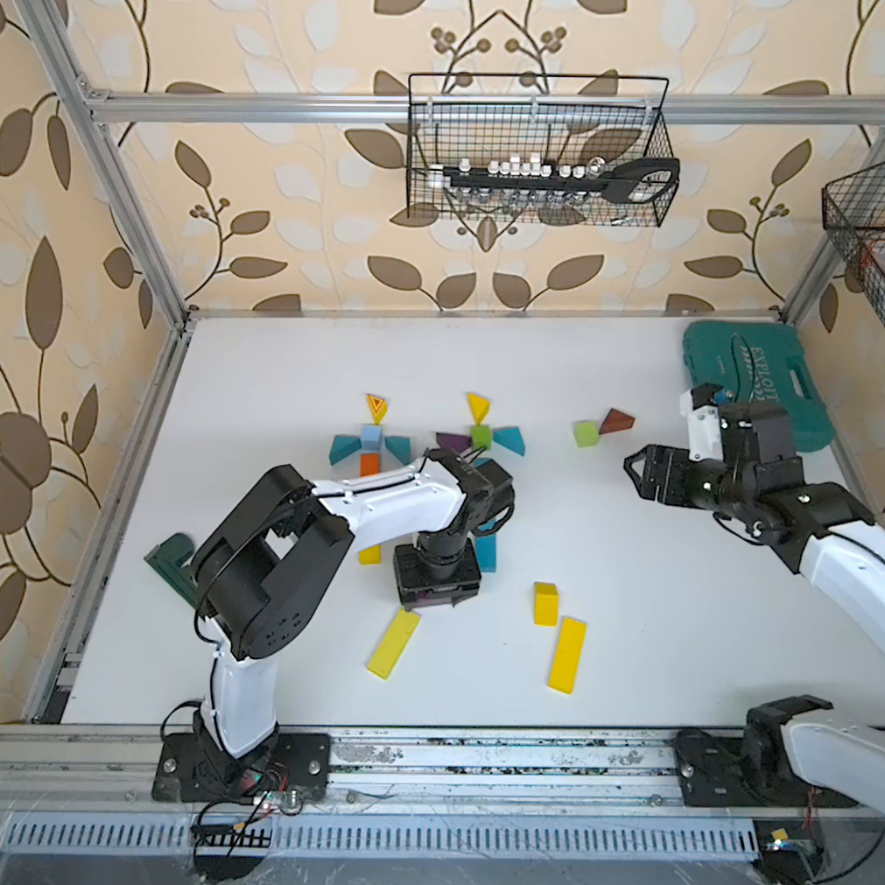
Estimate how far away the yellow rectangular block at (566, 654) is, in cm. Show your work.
Endpoints: (558, 692), (575, 617)
Actual size ≈ 9.6 cm
Apparent size = √((575 - 558)² + (692 - 617)²) = 77 px
Focal length ≈ 640 px
Distance = focal length × actual size / apparent size = 640 × 9.6 / 77 = 79.8 cm
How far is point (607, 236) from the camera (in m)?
1.14
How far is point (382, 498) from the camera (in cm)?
57.3
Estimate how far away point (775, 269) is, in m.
1.18
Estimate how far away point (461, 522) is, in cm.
68.9
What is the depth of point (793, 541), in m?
0.57
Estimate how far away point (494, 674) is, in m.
0.82
